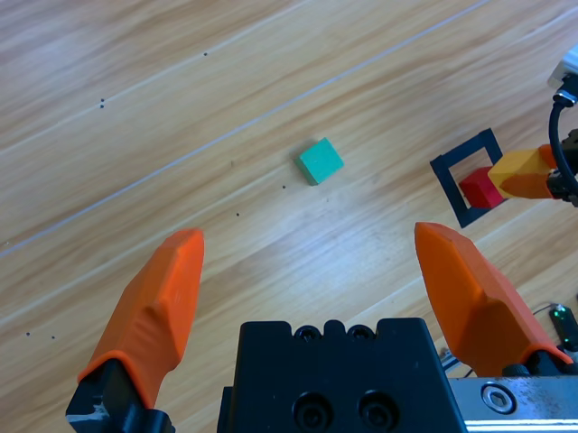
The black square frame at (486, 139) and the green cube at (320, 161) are 251mm apart.
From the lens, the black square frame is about 485mm away.
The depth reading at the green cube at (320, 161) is 411mm.
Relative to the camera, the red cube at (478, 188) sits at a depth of 448mm.
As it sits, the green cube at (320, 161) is 41mm tall.
